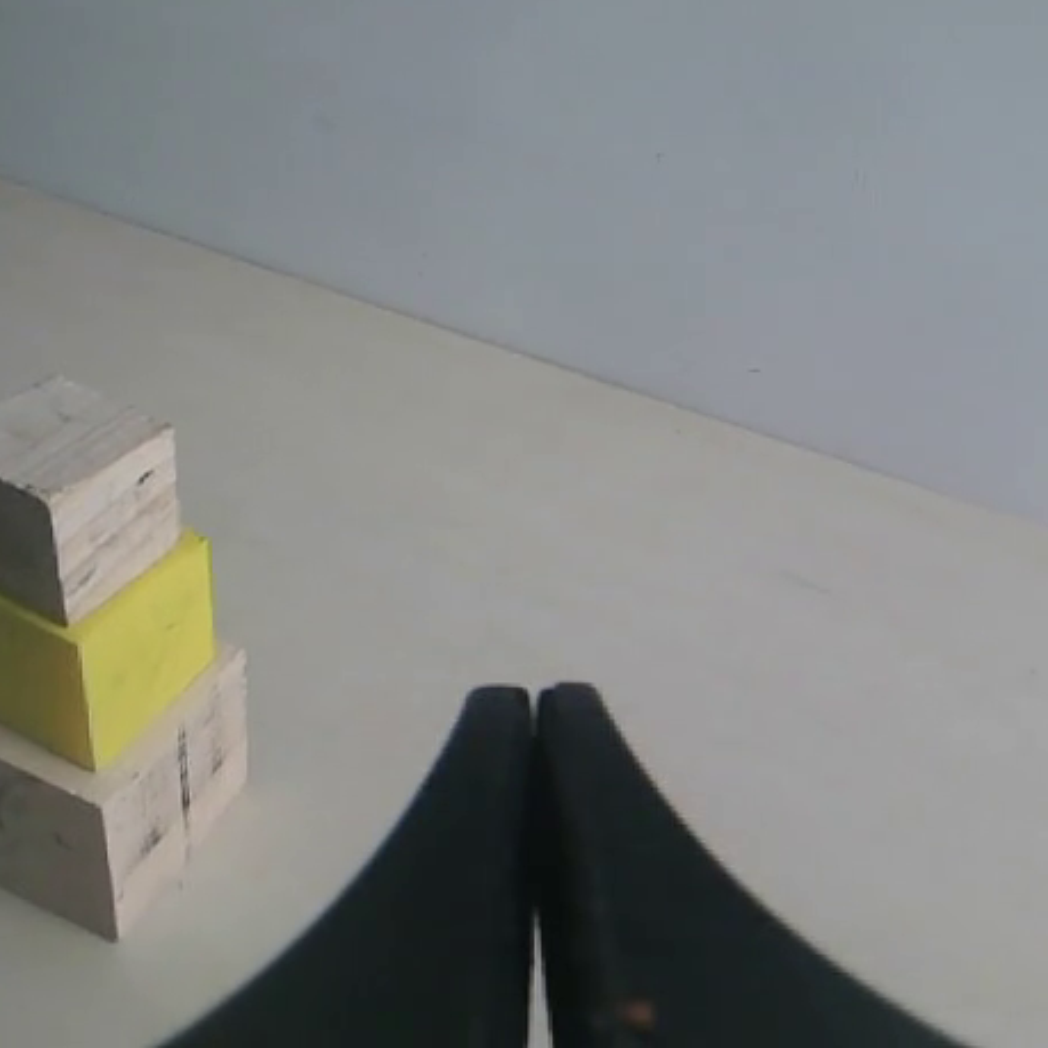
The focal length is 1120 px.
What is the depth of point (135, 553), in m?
0.357
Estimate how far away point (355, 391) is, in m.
0.722
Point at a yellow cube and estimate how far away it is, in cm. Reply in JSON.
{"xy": [78, 688], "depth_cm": 35.0}
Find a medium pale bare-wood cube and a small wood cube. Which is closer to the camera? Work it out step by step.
Medium pale bare-wood cube: pixel (58, 478), depth ~ 32.2 cm
Small wood cube: pixel (90, 843), depth ~ 37.7 cm
Comparison: 32.2 < 37.7
Closer to the camera: medium pale bare-wood cube
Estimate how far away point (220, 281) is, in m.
0.813
